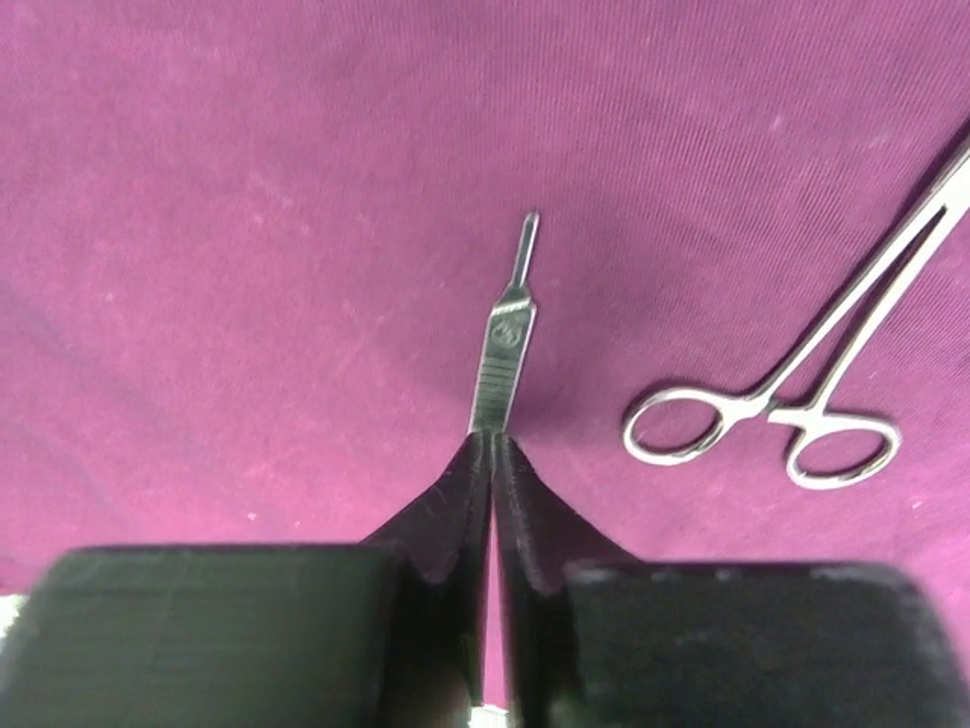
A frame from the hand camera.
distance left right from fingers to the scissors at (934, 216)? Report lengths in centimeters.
right 7.5 centimeters

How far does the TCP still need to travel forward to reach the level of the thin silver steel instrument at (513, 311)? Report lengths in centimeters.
approximately 0.7 centimeters

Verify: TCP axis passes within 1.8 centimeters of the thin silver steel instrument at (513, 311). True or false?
false

